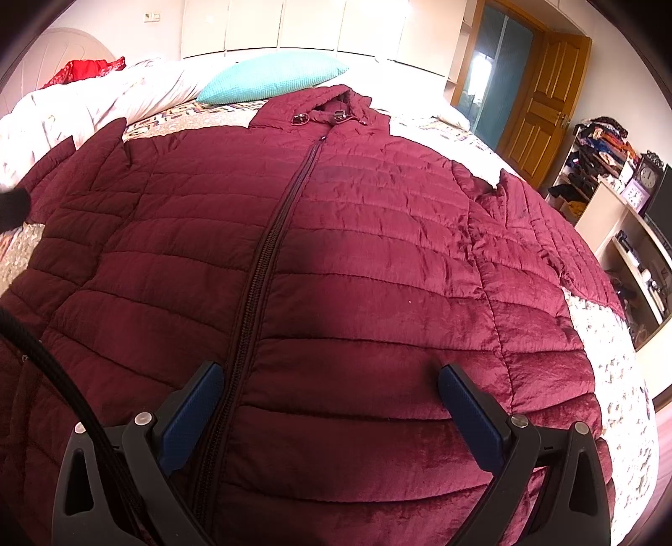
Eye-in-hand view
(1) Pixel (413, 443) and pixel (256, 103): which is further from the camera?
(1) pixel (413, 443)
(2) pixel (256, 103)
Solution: (2)
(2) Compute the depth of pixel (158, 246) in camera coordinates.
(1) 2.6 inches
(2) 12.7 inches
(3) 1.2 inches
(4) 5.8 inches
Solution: (4)
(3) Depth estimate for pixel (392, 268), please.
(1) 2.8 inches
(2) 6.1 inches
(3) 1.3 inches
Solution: (2)
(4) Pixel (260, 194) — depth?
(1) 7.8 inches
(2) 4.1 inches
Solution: (1)
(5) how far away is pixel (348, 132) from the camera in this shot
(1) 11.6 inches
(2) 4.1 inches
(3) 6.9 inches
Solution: (1)
